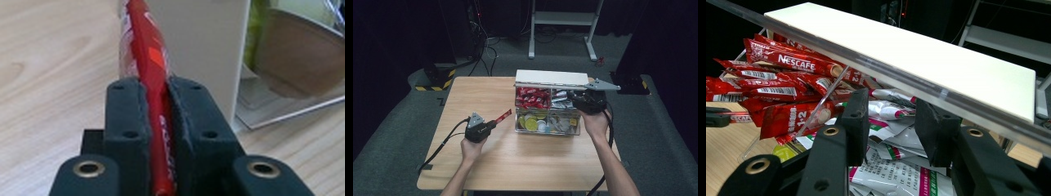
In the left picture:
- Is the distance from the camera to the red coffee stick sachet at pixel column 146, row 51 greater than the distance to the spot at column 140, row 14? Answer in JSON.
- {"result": false}
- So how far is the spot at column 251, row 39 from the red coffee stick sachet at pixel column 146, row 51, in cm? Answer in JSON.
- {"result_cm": 9.1}
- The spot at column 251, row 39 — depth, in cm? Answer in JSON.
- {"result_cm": 20.1}
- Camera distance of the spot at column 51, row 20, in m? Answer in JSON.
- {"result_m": 0.263}
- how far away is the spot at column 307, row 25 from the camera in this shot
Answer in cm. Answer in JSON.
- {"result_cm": 17.8}
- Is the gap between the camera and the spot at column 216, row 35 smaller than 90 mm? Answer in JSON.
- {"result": false}
